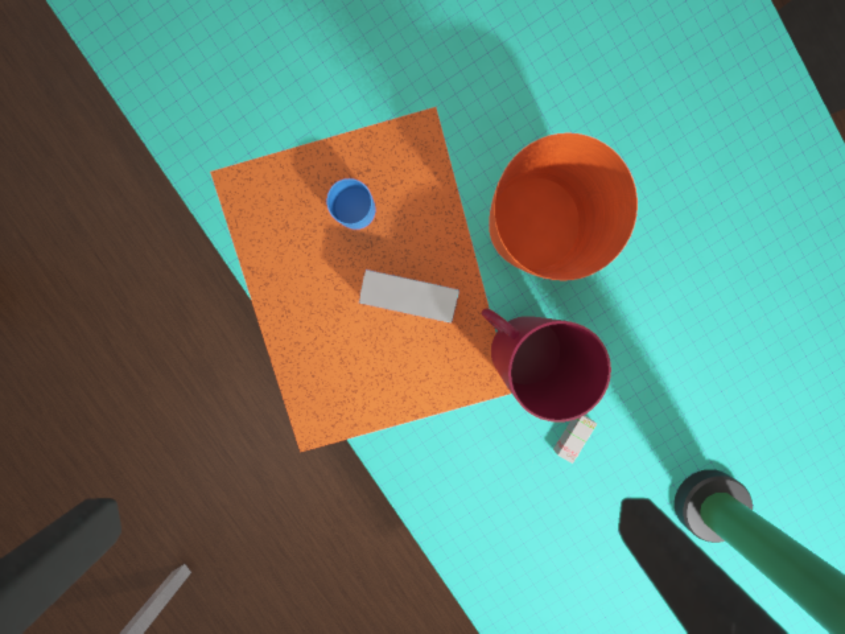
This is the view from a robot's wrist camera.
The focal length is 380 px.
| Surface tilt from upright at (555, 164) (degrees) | 9 degrees |
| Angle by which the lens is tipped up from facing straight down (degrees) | 5 degrees |
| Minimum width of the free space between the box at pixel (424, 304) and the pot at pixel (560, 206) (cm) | 6.1 centimeters |
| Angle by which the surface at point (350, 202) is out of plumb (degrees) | 90 degrees |
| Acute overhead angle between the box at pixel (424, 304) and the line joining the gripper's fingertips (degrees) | 12 degrees |
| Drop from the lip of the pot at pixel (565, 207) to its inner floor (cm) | 9.8 centimeters |
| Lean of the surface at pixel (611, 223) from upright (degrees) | 8 degrees |
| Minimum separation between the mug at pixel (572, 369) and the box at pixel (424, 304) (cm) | 3.0 centimeters |
